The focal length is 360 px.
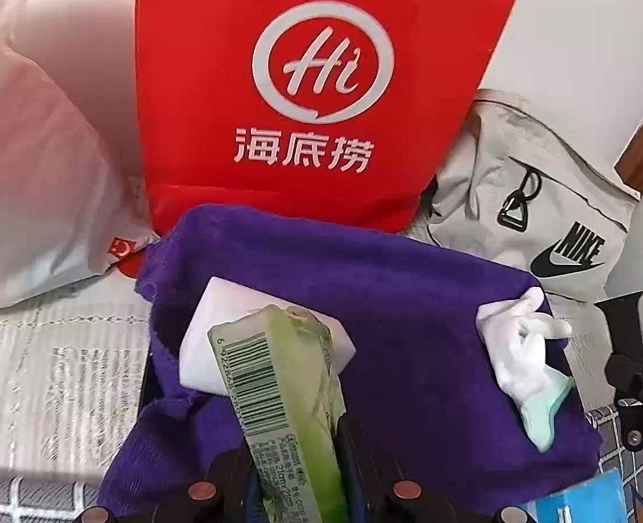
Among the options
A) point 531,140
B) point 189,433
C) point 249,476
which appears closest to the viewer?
point 249,476

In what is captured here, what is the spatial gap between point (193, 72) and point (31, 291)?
17.7cm

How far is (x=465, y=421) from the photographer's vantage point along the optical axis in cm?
22.5

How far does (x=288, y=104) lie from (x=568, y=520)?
0.321 m

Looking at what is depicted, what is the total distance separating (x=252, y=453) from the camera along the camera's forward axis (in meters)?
0.081

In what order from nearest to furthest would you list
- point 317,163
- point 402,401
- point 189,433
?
point 189,433 < point 402,401 < point 317,163

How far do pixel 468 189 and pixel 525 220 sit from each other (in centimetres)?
6.4

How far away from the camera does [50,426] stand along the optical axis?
0.503 feet

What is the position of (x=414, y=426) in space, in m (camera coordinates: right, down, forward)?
(0.064, 0.108, 0.214)

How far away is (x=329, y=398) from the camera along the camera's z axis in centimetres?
10.3

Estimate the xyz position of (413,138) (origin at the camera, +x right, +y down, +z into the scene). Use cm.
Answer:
(6.8, -9.3, 24.7)

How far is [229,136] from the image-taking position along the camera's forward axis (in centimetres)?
22.3

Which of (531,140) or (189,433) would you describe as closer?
(189,433)

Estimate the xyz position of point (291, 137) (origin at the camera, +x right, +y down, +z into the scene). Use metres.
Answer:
(-0.019, -0.085, 0.233)

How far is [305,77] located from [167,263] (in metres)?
0.145

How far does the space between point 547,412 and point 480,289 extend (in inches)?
5.06

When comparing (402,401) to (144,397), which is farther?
(402,401)

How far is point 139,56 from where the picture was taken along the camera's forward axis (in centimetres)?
16.7

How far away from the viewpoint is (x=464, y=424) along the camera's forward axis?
0.223m

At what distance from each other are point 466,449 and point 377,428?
0.235 ft

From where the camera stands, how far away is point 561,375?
0.239m

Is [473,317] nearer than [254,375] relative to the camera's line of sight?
No

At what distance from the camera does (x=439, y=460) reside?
7.89 inches
